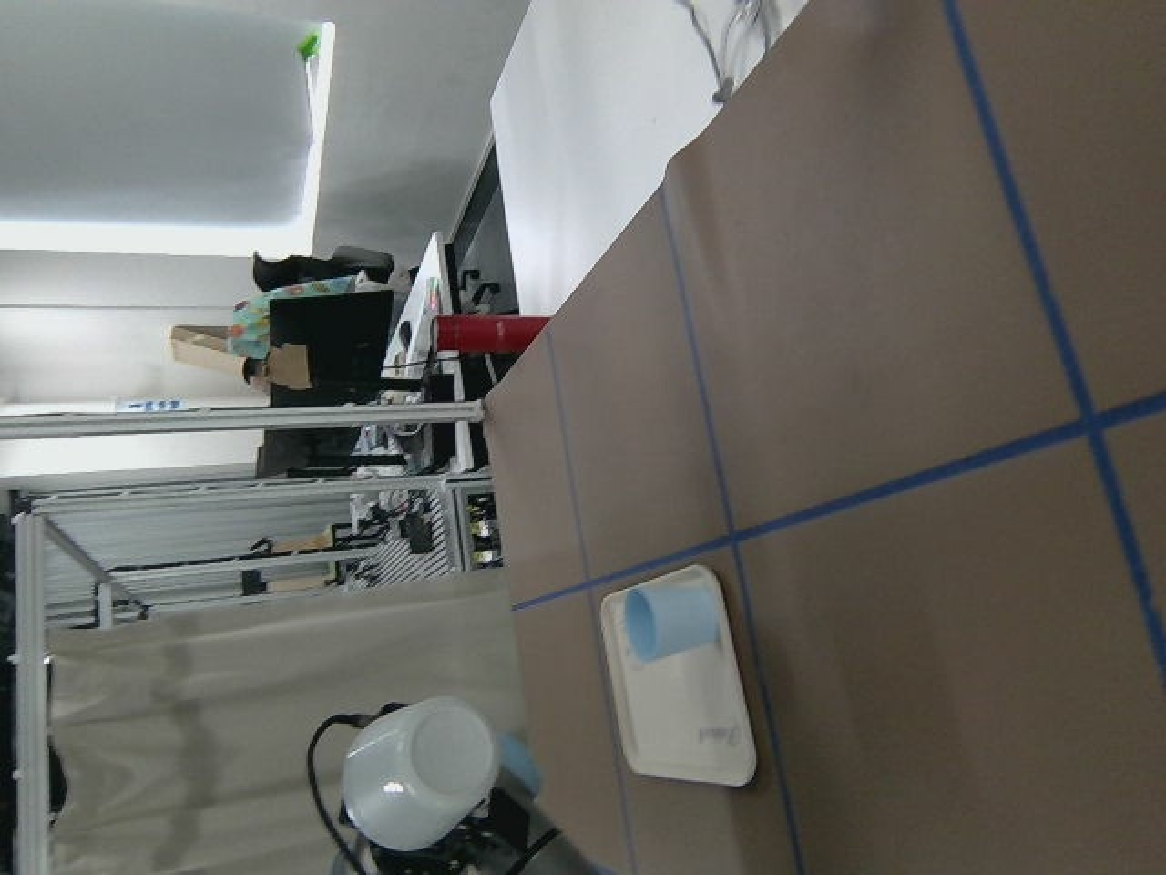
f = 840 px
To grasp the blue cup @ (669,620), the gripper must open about 7 cm.
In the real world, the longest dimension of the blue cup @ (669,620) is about 10 cm.
